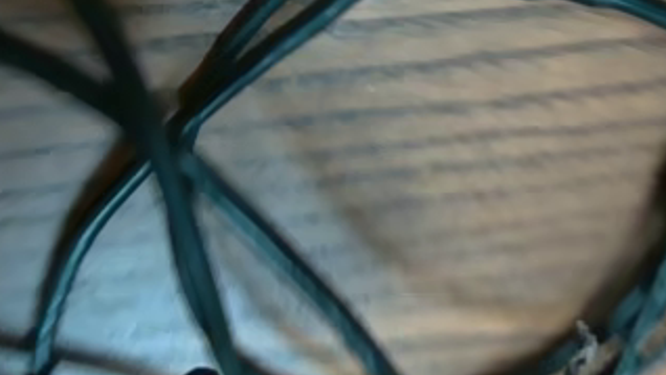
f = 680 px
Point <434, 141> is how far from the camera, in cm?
14.6cm

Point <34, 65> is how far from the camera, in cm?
12.2cm

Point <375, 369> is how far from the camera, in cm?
17.0cm

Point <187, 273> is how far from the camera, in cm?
14.5cm

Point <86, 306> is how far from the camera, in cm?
14.5cm

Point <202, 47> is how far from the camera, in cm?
12.7cm

